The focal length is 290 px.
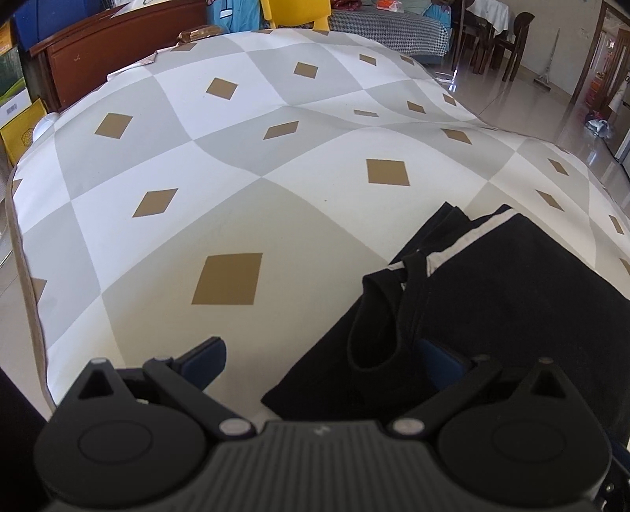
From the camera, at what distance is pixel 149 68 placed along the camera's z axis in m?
0.351

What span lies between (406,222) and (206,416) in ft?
0.722

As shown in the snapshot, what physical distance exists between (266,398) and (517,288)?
0.532 feet

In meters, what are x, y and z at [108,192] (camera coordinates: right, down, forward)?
(-0.258, -0.096, 0.278)

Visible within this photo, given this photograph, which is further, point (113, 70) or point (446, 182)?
point (113, 70)

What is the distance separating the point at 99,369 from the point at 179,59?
54.0 centimetres

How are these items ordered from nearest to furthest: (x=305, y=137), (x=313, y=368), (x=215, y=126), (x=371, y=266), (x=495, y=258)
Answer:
(x=313, y=368)
(x=495, y=258)
(x=371, y=266)
(x=305, y=137)
(x=215, y=126)

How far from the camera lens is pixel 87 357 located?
162 millimetres

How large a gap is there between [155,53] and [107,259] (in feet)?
1.495

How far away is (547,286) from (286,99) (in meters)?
0.484

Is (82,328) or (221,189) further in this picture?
(221,189)

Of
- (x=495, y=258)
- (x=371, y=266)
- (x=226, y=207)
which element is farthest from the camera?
(x=226, y=207)

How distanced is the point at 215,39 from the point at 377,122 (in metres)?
0.387

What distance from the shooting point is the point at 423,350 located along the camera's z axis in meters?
0.126

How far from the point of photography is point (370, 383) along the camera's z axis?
130mm

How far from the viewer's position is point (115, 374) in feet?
0.239

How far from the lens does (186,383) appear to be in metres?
0.075

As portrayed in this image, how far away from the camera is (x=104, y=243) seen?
0.800ft

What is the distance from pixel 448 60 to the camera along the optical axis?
1.627 meters

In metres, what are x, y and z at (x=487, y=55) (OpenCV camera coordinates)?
(1.446, -1.882, 1.723)

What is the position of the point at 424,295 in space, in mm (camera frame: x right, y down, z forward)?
(57, 13, 156)

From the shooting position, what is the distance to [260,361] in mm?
163

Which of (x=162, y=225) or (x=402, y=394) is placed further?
(x=162, y=225)
